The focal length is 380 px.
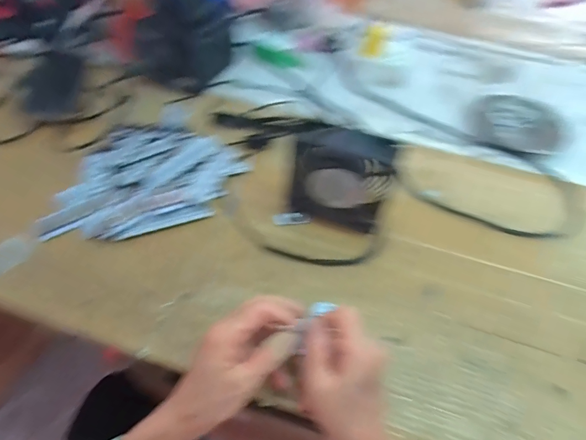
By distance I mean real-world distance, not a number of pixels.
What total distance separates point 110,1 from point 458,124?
63.5cm

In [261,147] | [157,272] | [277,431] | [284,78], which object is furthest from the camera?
[277,431]

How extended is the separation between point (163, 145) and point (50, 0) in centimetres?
40.6

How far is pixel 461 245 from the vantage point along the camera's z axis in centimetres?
51.2

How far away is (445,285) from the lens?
424 millimetres

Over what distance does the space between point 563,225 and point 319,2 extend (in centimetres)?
62.8

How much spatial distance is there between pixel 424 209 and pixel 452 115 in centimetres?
21.3

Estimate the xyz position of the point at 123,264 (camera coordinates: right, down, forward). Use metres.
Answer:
(-0.186, 0.049, 0.421)

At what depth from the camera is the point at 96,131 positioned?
0.529 meters

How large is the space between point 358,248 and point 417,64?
0.418 m

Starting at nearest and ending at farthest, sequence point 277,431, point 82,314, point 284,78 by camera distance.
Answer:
point 82,314 → point 284,78 → point 277,431

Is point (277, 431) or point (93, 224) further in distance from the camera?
point (277, 431)

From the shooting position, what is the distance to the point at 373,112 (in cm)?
62.8

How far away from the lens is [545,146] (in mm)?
596

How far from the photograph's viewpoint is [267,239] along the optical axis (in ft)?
1.517

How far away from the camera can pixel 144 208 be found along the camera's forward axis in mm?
456

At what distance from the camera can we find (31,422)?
3.345 feet

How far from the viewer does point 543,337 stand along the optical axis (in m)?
0.397

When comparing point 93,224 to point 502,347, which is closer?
point 502,347

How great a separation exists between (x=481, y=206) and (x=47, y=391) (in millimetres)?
1182

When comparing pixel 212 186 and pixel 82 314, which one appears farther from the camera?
pixel 212 186

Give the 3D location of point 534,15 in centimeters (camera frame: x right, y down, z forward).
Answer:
(59.7, -50.4, 94.7)

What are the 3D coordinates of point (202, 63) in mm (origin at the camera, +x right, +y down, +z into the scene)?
(-153, -262, 644)
